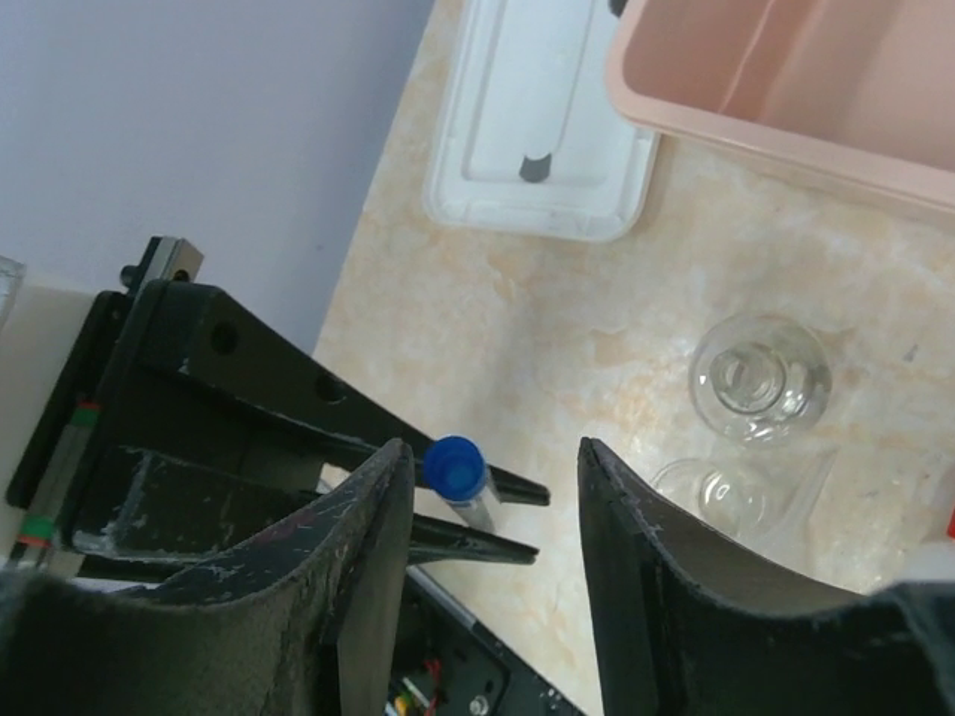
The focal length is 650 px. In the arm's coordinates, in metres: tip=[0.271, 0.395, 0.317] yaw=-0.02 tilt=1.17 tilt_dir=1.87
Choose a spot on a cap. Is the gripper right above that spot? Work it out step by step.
Cap: at (452, 464)
Going straight down, the gripper lands at: (802, 476)
Gap right in the picture ≈ 0.001 m
Gap up in the picture ≈ -0.004 m
Picture right, in the arm's axes = (cos(yaw), sin(yaw)) = (cos(-0.02), sin(-0.02)) = (1.000, -0.020)
Picture up, in the arm's axes = (-sin(yaw), cos(yaw)) = (0.020, 1.000)
Move = gap right × picture right + gap up × picture up = 0.001 × (1.000, -0.020) + (-0.004) × (0.020, 1.000) = (0.001, -0.004) m
New position = tip + move = (0.271, 0.395) + (0.001, -0.004) = (0.272, 0.391) m
Length of the move = √(0.001² + (-0.004)²) = 0.004 m
Lined up (within 0.02 m)? 0.004 < 0.02, so yes
